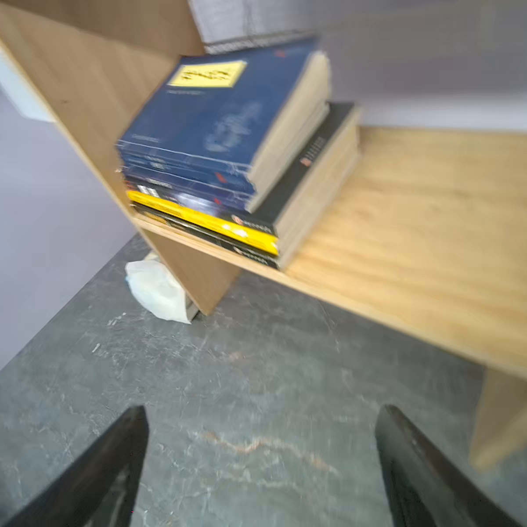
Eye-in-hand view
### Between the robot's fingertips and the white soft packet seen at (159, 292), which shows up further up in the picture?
the white soft packet seen at (159, 292)

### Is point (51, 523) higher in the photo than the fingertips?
no

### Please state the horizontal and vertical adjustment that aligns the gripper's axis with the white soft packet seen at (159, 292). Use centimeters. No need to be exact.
left by 16 centimeters and down by 18 centimeters

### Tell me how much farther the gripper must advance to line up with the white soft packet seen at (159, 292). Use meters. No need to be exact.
0.34 meters

